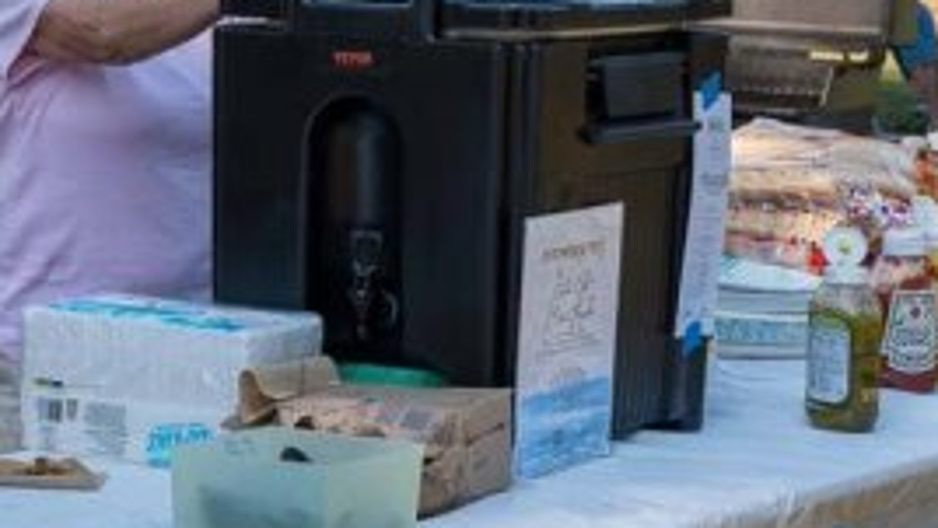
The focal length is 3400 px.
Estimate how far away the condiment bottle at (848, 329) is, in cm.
430.5
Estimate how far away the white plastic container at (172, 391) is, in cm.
385.0
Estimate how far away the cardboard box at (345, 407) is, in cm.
367.2
